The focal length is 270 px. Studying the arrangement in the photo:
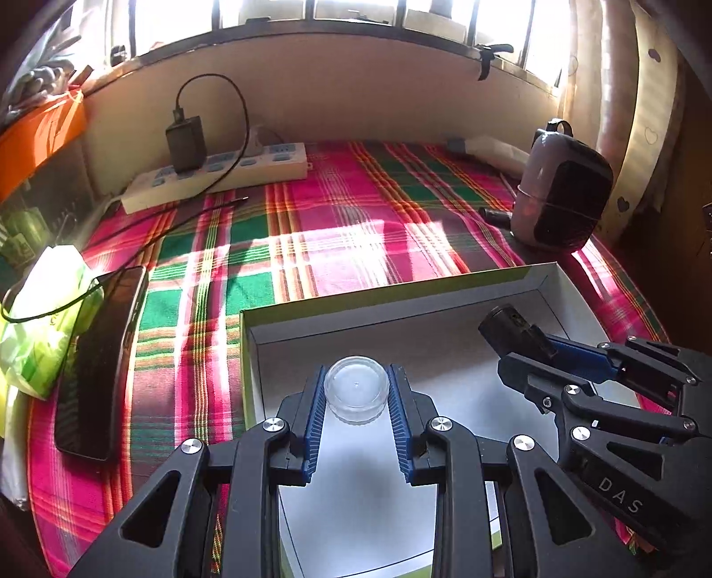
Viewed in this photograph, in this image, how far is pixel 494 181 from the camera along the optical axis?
1.200ft

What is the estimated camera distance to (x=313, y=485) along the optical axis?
0.114m

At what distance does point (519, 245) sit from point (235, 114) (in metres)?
0.427

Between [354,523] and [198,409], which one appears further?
[198,409]

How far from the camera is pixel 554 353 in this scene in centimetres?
11.7

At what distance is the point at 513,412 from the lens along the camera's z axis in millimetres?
143

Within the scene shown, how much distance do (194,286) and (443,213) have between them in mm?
251

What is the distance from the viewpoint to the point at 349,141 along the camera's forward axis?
1.307ft

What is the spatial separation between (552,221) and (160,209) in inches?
17.38

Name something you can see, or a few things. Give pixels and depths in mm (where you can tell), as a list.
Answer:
- white tray (445, 351): 169 mm
- white box (549, 284): 197 mm
- clear round jar (354, 388)

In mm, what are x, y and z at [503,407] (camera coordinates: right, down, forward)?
(92, 66, 145)

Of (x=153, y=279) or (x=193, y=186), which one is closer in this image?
(x=153, y=279)

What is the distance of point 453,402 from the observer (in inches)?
5.79

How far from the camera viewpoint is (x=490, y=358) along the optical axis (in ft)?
0.547

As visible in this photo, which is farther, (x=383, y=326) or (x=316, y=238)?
(x=316, y=238)

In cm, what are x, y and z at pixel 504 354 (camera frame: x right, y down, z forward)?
(8.1, 2.8, 13.3)

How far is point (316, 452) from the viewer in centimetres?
7.9

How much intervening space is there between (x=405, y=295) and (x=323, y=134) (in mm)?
358
